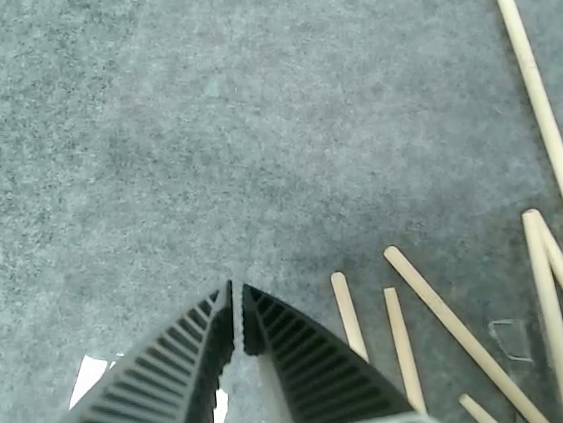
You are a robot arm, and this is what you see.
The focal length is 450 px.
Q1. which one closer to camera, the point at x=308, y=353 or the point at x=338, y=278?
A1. the point at x=308, y=353

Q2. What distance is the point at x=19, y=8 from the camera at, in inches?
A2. 8.3 inches

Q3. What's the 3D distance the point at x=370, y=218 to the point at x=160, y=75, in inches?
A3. 4.4 inches

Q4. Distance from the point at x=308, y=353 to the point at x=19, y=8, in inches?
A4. 8.3 inches

